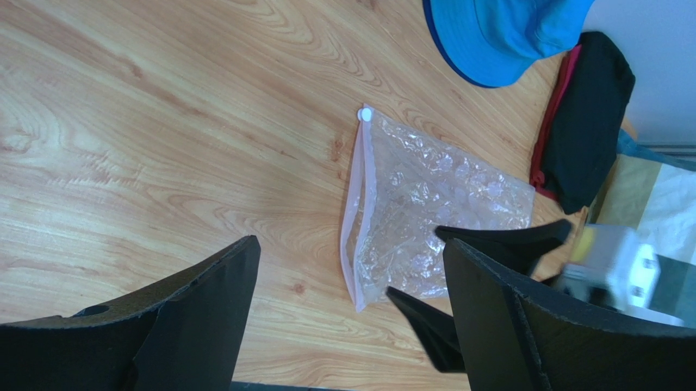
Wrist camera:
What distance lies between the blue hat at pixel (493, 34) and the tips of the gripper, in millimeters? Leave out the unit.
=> 439
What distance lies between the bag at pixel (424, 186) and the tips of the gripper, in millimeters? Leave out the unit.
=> 368
